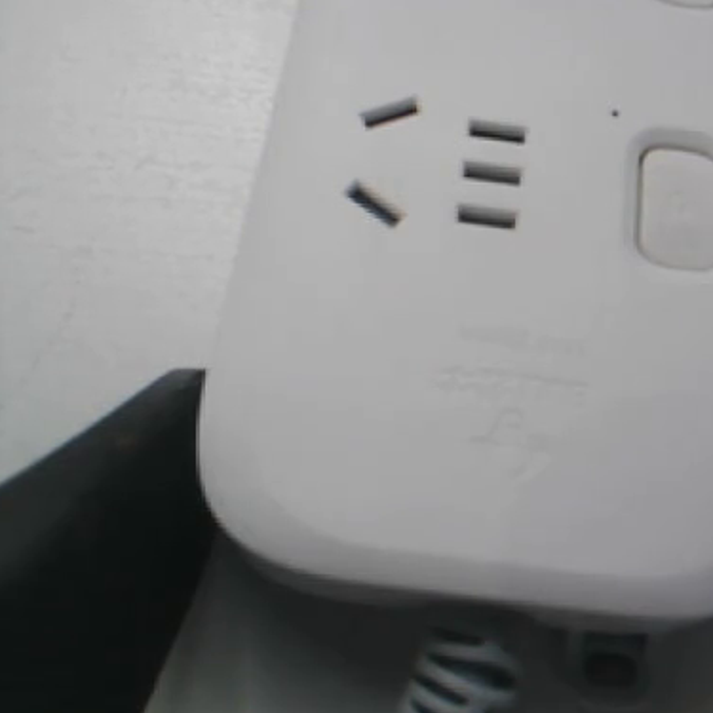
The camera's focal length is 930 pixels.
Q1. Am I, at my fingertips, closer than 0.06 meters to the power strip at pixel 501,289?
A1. yes

